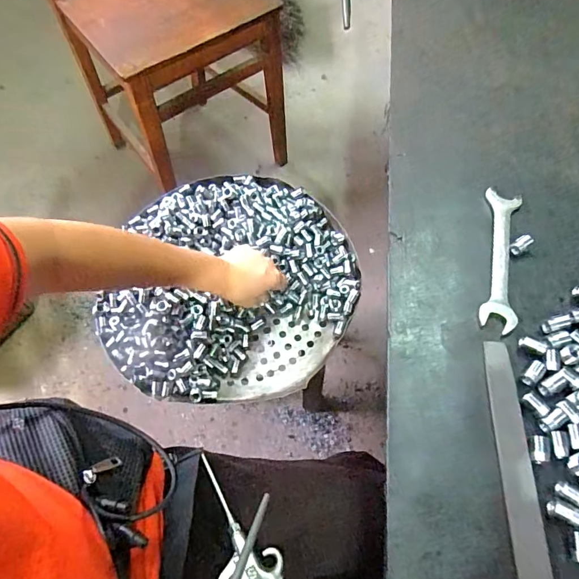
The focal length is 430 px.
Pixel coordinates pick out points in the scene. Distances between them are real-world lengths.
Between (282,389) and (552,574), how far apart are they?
35.6 cm

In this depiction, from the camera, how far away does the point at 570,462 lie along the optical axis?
13.39 inches

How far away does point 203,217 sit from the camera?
2.235 feet

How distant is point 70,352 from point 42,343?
7.6 cm

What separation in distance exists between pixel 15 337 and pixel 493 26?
1.163 metres

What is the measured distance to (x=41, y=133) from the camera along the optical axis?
1.452m

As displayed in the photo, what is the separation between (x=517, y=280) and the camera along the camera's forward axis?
0.429 meters

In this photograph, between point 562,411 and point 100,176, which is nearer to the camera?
point 562,411

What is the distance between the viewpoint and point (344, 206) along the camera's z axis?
1.287 metres

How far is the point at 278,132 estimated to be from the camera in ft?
4.032

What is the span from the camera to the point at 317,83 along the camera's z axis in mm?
1537

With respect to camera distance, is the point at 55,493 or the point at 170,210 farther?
the point at 170,210

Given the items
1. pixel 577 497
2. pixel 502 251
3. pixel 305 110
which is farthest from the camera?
pixel 305 110

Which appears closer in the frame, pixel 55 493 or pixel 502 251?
pixel 55 493

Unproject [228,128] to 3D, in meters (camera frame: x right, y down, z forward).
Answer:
(-0.204, -0.539, 1.466)

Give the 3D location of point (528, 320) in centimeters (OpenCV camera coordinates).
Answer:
(22.3, 2.9, 40.4)

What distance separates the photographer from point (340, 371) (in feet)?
3.286

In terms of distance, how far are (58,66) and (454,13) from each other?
4.965 ft

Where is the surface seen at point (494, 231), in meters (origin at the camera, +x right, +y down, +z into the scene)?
(0.217, -0.061, 0.460)

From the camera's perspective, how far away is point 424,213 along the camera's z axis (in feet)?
1.570

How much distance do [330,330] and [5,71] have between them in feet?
5.675

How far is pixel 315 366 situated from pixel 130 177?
37.51 inches

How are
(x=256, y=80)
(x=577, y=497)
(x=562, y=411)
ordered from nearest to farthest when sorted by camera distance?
1. (x=577, y=497)
2. (x=562, y=411)
3. (x=256, y=80)
